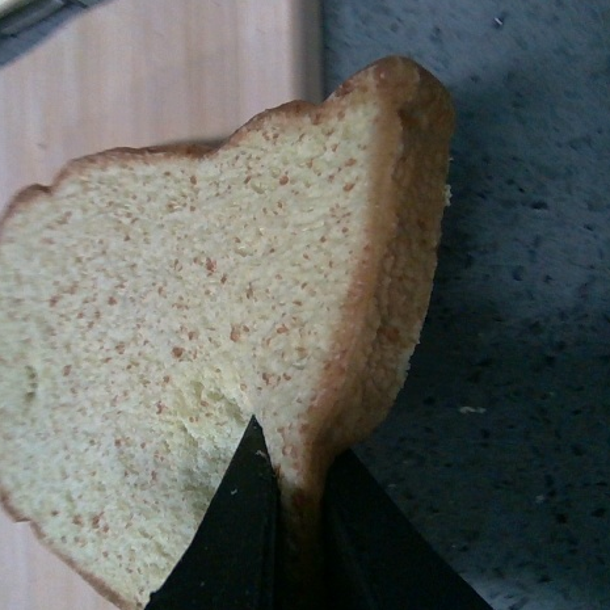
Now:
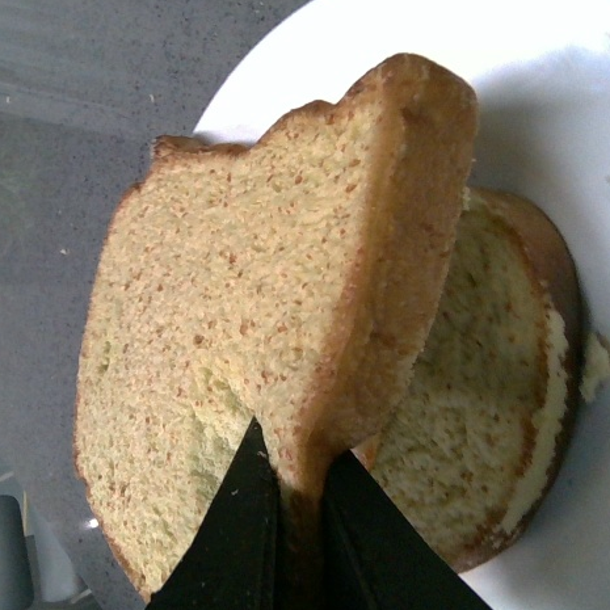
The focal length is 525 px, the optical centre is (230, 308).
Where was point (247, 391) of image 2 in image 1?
moved
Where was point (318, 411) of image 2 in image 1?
moved
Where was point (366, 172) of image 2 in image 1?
moved
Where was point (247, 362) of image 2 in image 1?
moved
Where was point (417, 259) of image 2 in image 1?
moved
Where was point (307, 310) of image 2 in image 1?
moved
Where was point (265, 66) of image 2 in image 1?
out of view
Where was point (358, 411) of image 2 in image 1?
on the gripper
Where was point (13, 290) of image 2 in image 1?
out of view
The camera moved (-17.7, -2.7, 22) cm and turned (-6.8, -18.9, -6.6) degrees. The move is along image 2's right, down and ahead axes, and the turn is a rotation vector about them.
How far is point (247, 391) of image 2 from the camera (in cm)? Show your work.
In image 1: it moved, so can't triangulate
Estimated depth ≈ 9.4 cm
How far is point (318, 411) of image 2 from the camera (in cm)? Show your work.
In image 1: it moved, so can't triangulate
Estimated depth ≈ 7.7 cm
